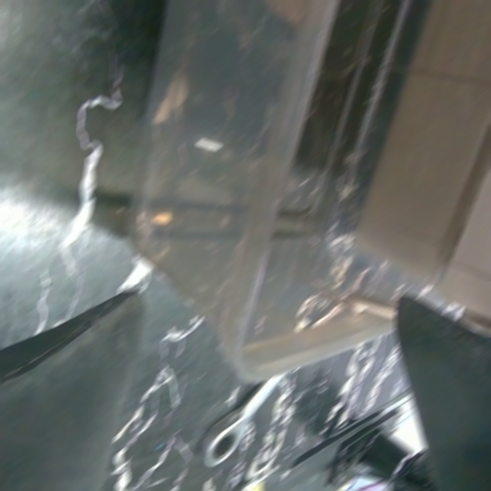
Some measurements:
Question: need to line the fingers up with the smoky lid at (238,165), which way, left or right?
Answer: Left.

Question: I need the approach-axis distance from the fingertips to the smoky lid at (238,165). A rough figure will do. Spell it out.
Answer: Four centimetres.

